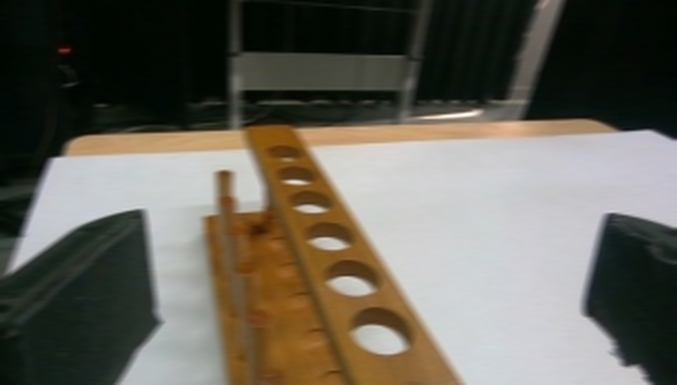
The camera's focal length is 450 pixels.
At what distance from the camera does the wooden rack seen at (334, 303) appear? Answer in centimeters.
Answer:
17.0 centimetres
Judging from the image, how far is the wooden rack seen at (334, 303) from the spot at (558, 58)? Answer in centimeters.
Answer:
158.7 centimetres
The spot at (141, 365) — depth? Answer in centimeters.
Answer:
23.0 centimetres
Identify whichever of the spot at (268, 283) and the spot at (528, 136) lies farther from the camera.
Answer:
the spot at (528, 136)
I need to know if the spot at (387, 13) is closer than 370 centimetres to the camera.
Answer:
yes
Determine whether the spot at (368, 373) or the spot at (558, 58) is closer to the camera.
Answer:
the spot at (368, 373)
